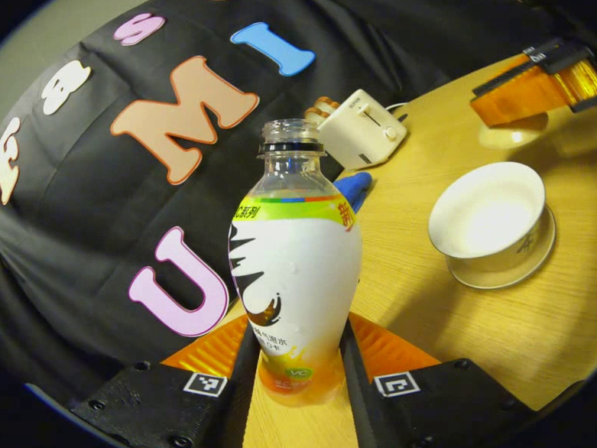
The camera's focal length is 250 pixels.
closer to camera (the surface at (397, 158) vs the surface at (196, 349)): surface at (196, 349)
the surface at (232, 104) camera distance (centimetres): 60
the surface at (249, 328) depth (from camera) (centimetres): 12
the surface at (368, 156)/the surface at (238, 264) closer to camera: surface at (238, 264)
